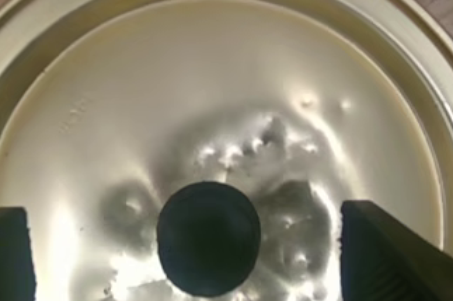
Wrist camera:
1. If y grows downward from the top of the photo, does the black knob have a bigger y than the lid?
yes
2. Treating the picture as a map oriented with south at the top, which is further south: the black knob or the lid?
the lid
